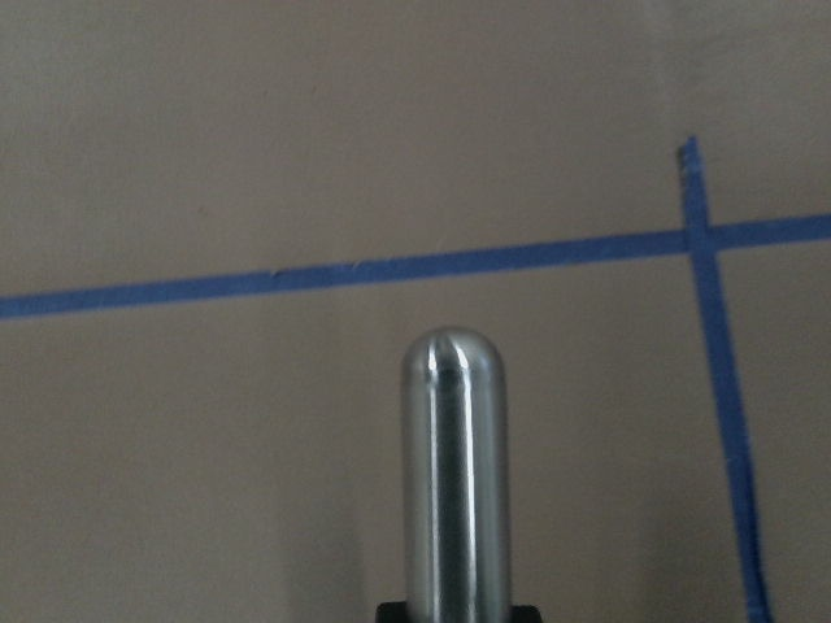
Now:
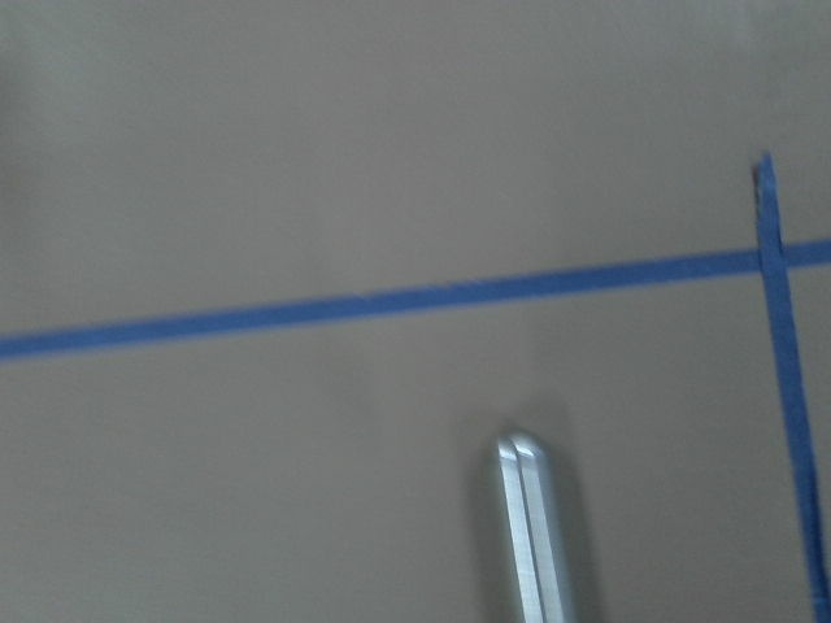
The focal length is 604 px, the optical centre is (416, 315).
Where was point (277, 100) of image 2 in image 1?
out of view
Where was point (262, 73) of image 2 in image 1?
out of view
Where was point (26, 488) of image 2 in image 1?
out of view
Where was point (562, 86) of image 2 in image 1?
out of view
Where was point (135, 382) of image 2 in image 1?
out of view
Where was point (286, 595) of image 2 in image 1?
out of view
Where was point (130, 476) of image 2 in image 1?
out of view
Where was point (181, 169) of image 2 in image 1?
out of view
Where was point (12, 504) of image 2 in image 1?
out of view
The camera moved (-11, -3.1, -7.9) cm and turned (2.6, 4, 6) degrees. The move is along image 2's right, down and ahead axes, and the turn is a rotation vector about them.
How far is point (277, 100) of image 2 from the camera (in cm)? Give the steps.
In image 1: out of view, so can't triangulate
Depth by eye ≈ 31.3 cm
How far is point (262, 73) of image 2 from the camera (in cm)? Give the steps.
In image 1: out of view, so can't triangulate
Depth by eye ≈ 31.4 cm
